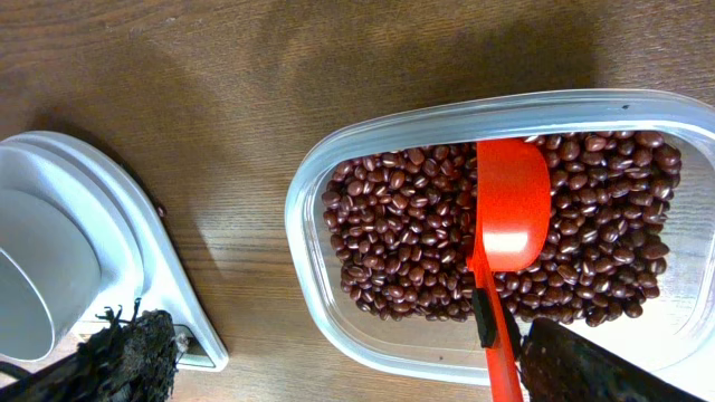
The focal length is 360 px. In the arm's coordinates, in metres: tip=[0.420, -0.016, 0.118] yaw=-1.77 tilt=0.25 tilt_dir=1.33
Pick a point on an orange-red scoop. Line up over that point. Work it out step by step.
Orange-red scoop: pixel (512, 172)
Spot straight below the gripper: (397, 212)
Gap right in the picture ≈ 0.043 m
Gap up in the picture ≈ 0.026 m
Picture right, in the arm's axes = (cos(yaw), sin(yaw)) = (cos(-1.77), sin(-1.77)) = (-0.198, -0.980)
Picture up, in the arm's axes = (-sin(yaw), cos(yaw)) = (0.980, -0.198)
Move = gap right × picture right + gap up × picture up = 0.043 × (-0.198, -0.980) + 0.026 × (0.980, -0.198) = (0.017, -0.047) m
Target = tip + move = (0.420, -0.016) + (0.017, -0.047) = (0.437, -0.063) m
Distance to move = √(0.017² + (-0.047)²) = 0.050 m
Lined up before moving (within 0.02 m)? 0.050 ≥ 0.02, so no
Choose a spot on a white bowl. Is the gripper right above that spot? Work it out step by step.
White bowl: pixel (50, 274)
Spot straight below the gripper: (397, 212)
Gap right in the picture ≈ -0.201 m
Gap up in the picture ≈ -0.057 m
Picture right, in the arm's axes = (cos(yaw), sin(yaw)) = (cos(-1.77), sin(-1.77)) = (-0.198, -0.980)
Picture up, in the arm's axes = (-sin(yaw), cos(yaw)) = (0.980, -0.198)
Move = gap right × picture right + gap up × picture up = -0.201 × (-0.198, -0.980) + (-0.057) × (0.980, -0.198) = (-0.016, 0.208) m
Target = tip + move = (0.420, -0.016) + (-0.016, 0.208) = (0.404, 0.192) m
Distance to move = √((-0.016)² + 0.208²) = 0.209 m
Lined up (within 0.02 m)? 0.209 ≥ 0.02, so no
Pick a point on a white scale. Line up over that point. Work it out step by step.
White scale: pixel (56, 168)
Spot straight below the gripper: (397, 212)
Gap right in the picture ≈ -0.218 m
Gap up in the picture ≈ -0.003 m
Picture right, in the arm's axes = (cos(yaw), sin(yaw)) = (cos(-1.77), sin(-1.77)) = (-0.198, -0.980)
Picture up, in the arm's axes = (-sin(yaw), cos(yaw)) = (0.980, -0.198)
Move = gap right × picture right + gap up × picture up = -0.218 × (-0.198, -0.980) + (-0.003) × (0.980, -0.198) = (0.040, 0.214) m
Target = tip + move = (0.420, -0.016) + (0.040, 0.214) = (0.460, 0.198) m
Distance to move = √(0.040² + 0.214²) = 0.218 m
Lined up before moving (within 0.02 m)? 0.218 ≥ 0.02, so no
